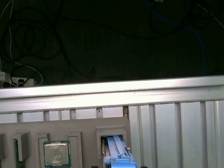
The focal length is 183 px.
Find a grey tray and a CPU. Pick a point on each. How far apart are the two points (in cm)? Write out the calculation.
Grey tray: at (86, 128), depth ≈ 26.9 cm
CPU: at (57, 154), depth ≈ 25.6 cm
Offset in the image plane ≈ 5.3 cm
Depth offset = 26.9 - 25.6 = 1.3 cm
Distance = √(offset in the image plane² + depth offset²) = √(5.3² + 1.3²) = 5.5 cm
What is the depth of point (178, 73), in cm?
112.5
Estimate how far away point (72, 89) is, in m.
0.27
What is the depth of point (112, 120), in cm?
27.0
